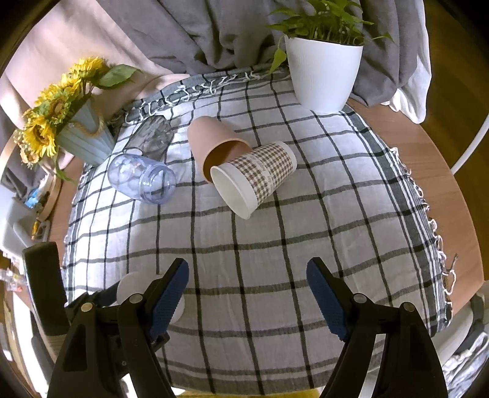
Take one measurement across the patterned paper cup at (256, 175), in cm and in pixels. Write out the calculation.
Actual size ≈ 5.6 cm
Edges: (238, 157), (273, 191)
Size in the image = sqrt((273 - 238)^2 + (191 - 157)^2) = 49 px
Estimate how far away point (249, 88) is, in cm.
38.0
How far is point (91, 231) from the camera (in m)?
0.280
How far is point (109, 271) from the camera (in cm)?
23.9
